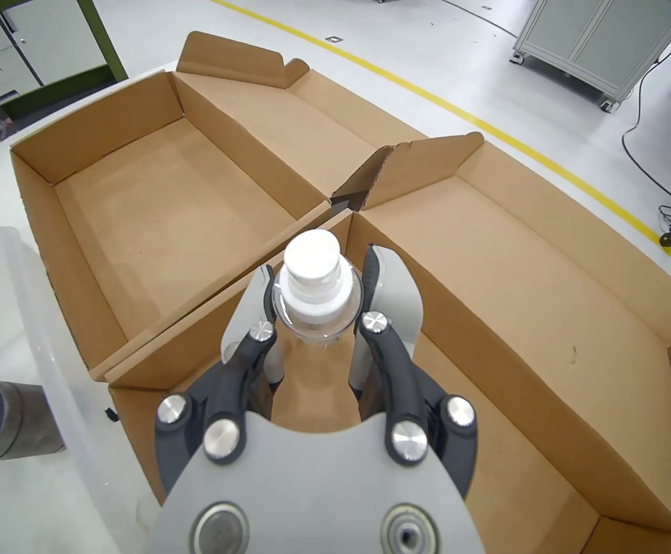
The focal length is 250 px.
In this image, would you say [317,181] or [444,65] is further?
[444,65]

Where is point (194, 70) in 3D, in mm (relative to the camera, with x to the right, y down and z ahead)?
(-182, -272, 331)

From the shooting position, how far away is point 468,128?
147.7 cm

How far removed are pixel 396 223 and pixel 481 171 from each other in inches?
7.86

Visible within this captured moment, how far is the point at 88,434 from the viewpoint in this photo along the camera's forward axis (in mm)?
115

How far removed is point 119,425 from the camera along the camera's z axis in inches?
5.62

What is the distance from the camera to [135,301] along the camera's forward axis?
23.8cm

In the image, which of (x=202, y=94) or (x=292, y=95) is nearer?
(x=202, y=94)

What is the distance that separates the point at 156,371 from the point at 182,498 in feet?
0.520

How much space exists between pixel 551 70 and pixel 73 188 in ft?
10.621

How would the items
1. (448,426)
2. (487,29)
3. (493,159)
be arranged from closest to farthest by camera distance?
(448,426) → (493,159) → (487,29)

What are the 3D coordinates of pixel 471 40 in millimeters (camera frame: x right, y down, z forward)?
(1347, -2097, 2128)

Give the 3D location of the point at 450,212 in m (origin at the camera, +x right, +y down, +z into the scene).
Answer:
(0.128, -0.057, 0.255)

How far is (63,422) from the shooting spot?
0.113 metres

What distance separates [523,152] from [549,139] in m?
0.279

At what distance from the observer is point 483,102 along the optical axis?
162.8cm

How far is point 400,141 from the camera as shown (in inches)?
14.79

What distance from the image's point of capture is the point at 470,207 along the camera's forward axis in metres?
0.279

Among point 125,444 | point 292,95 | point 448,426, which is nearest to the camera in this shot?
point 448,426

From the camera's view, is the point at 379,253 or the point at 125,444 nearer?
the point at 379,253

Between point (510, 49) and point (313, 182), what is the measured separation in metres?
3.185

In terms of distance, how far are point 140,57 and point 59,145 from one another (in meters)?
2.277

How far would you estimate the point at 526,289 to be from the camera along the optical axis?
20.6 cm
